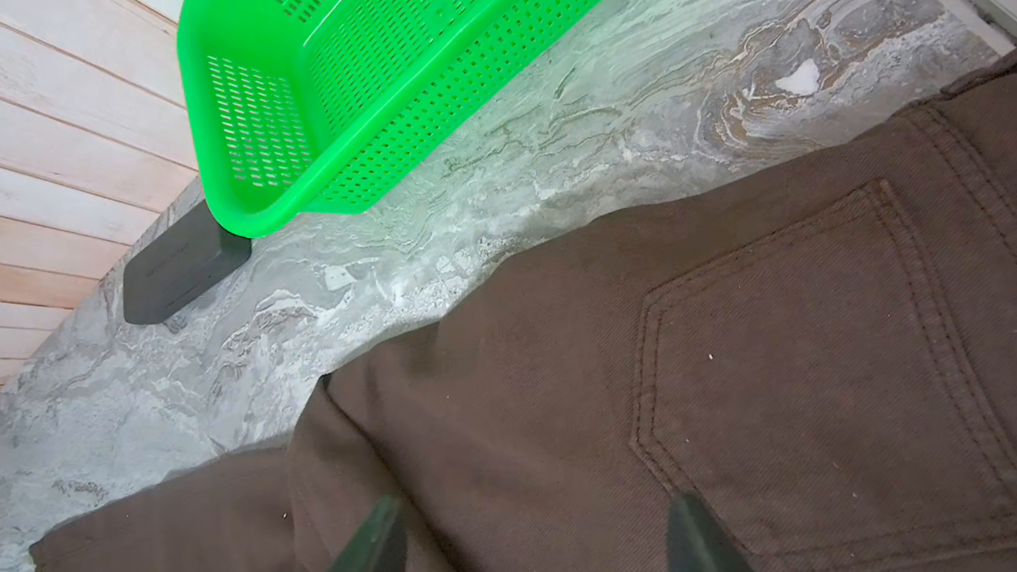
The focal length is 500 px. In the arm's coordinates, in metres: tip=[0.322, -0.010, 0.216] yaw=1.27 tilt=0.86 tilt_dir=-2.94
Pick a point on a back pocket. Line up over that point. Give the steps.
Back pocket: at (851, 373)
Spot straight below the gripper: (683, 444)
Gap right in the image ≈ 0.063 m
Gap up in the image ≈ 0.026 m
Image right, in the arm's axes = (cos(yaw), sin(yaw)) = (cos(1.27), sin(1.27)) = (0.296, 0.955)
Image up, in the arm's axes = (-sin(yaw), cos(yaw)) = (-0.955, 0.296)
Move = gap right · image right + gap up · image up = 0.063 · (0.296, 0.955) + 0.026 · (-0.955, 0.296) = (-0.006, 0.068) m
Goal = tip + move = (0.322, -0.010) + (-0.006, 0.068) = (0.316, 0.058) m
Distance to move = √((-0.006)² + 0.068²) = 0.068 m
Lined up to begin with (within 0.02 m)? 0.068 ≥ 0.02, so no
